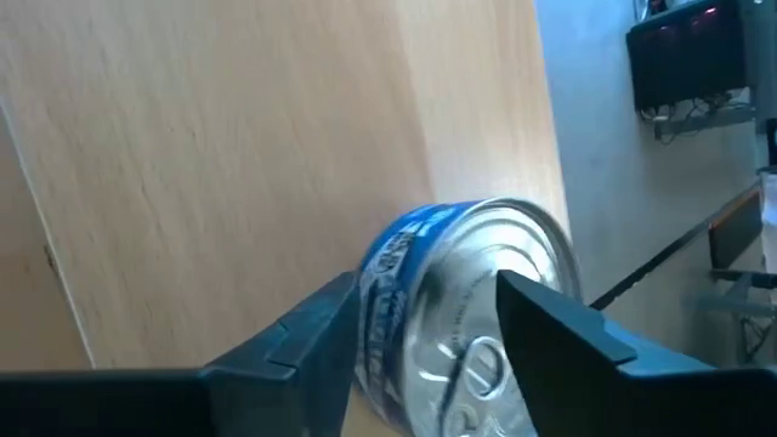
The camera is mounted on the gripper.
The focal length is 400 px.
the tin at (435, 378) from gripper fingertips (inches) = 0.9
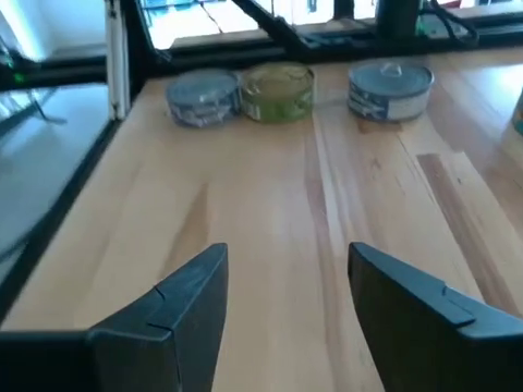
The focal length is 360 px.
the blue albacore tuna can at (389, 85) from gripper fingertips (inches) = 12.3
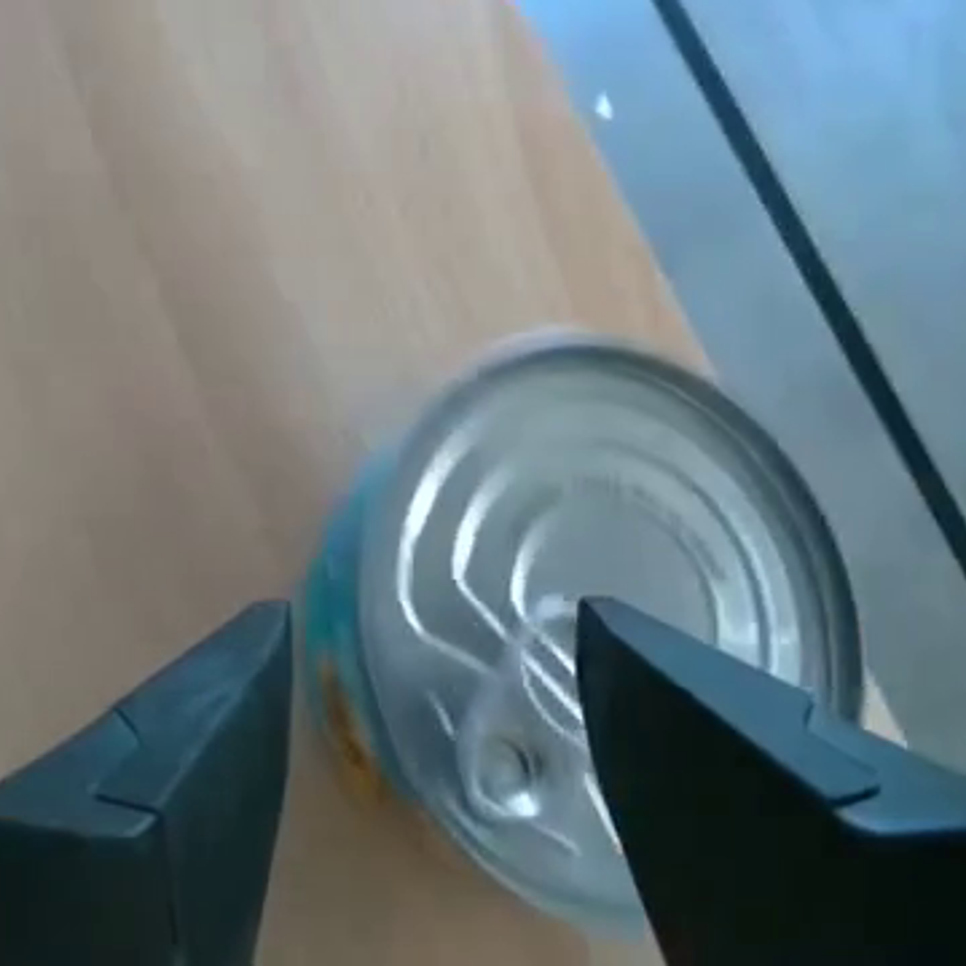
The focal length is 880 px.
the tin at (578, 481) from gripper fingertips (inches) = 1.3
